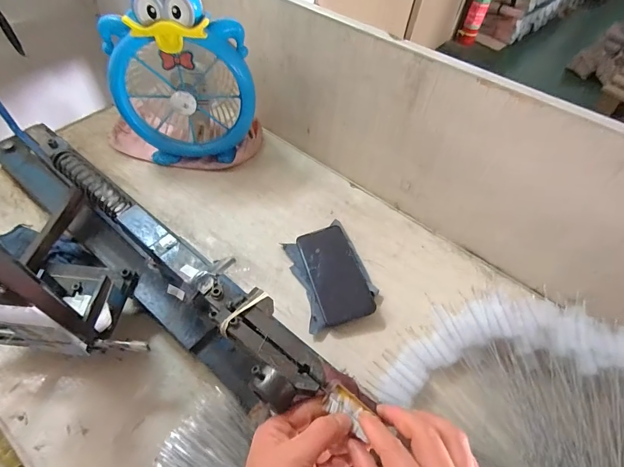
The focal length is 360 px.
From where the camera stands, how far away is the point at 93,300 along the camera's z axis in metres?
0.39

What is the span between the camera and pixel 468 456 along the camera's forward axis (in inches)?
10.05

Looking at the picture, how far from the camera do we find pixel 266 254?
579mm

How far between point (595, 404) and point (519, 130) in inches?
13.94

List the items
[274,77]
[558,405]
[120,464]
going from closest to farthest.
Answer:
[120,464], [558,405], [274,77]

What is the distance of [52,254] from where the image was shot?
0.54 m

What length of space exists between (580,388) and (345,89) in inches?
21.03

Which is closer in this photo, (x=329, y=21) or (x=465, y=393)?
(x=465, y=393)

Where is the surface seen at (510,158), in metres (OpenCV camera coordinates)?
(0.267, -0.100, 0.478)

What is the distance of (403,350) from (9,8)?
106.2cm

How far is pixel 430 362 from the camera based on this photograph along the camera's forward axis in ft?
1.54

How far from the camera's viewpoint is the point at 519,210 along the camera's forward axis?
1.685ft

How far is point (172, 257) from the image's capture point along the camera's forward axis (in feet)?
1.24

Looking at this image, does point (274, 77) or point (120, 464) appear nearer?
point (120, 464)

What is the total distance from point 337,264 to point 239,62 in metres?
0.36

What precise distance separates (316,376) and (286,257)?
278 millimetres

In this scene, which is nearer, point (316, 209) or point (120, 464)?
point (120, 464)

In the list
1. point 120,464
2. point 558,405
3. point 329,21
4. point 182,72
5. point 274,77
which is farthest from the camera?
point 274,77

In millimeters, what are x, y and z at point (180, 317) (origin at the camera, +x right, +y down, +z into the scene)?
(-168, 108, 453)

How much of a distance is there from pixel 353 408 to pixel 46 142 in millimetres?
491

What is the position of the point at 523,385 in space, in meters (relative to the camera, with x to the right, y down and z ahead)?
(0.267, 0.193, 0.450)

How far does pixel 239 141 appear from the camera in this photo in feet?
2.20

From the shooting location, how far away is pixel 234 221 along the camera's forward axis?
0.62 metres
